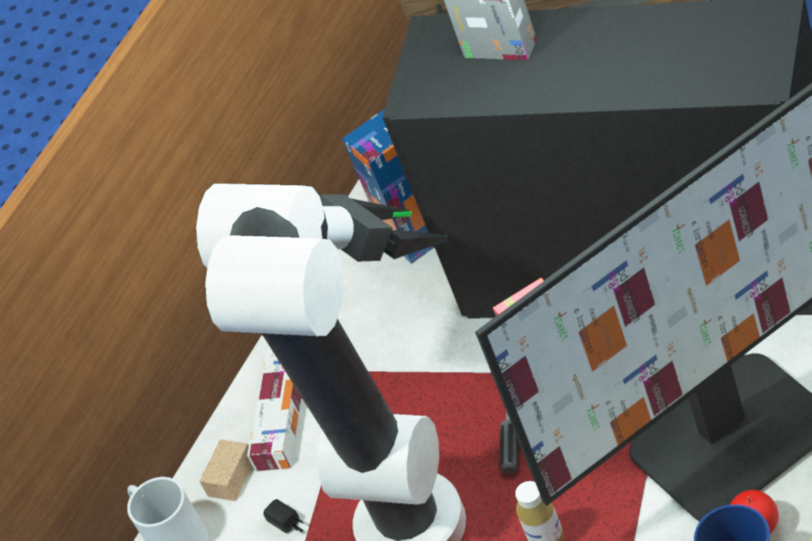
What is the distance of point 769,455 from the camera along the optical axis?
2877mm

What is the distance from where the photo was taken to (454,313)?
318.3cm

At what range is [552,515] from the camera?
9.339 feet

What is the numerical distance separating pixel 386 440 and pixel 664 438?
378 millimetres

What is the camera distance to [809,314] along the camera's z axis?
3.02 metres

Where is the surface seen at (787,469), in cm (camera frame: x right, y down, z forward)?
(46.1, 24.1, 286.6)

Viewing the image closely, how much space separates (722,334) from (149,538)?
772 millimetres

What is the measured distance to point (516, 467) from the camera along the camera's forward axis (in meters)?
2.96

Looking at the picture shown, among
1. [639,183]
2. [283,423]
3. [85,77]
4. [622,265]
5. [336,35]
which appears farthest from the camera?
[85,77]

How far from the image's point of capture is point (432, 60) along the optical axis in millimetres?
2940

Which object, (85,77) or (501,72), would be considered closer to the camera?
(501,72)

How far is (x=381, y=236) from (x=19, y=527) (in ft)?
2.04

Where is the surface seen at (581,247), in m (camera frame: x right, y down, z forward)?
(0.222, -0.029, 3.005)

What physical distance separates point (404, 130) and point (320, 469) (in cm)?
42.7

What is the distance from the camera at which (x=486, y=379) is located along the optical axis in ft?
10.14

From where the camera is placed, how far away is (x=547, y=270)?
10.024ft

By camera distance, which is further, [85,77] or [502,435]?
[85,77]
